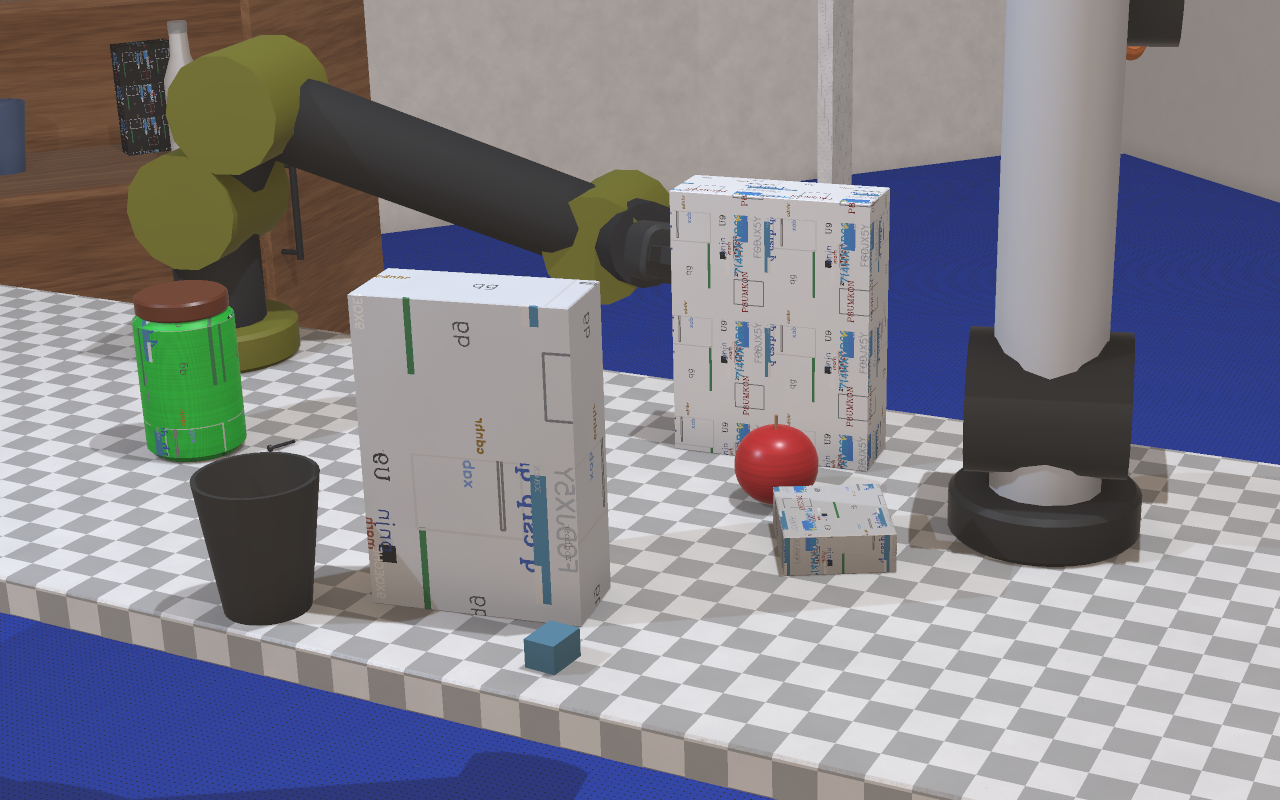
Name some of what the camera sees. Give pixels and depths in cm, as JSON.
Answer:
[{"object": "cup", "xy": [260, 533], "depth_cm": 122.6}]

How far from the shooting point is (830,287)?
1441mm

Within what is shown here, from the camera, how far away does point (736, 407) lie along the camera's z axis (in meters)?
1.505

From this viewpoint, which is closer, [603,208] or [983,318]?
[603,208]

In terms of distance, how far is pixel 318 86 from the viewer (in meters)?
1.707

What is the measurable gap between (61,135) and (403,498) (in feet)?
7.317

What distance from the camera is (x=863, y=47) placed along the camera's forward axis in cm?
542.0

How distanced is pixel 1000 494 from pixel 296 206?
1723 mm

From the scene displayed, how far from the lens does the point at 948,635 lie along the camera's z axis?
121.8 centimetres

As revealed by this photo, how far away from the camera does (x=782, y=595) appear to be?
50.36 inches

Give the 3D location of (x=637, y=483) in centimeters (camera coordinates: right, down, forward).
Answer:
(-0.2, 6.4, 147.1)

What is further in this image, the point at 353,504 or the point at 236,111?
the point at 236,111

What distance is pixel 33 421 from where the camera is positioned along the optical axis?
164.0 centimetres

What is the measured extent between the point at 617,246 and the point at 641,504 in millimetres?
403

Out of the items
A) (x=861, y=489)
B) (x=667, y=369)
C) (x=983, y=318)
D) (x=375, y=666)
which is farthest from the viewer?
(x=983, y=318)

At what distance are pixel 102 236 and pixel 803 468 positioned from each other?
2.229 m

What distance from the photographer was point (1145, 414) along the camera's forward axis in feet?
11.867

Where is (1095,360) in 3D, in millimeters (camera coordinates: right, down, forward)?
(306, -27, 1289)
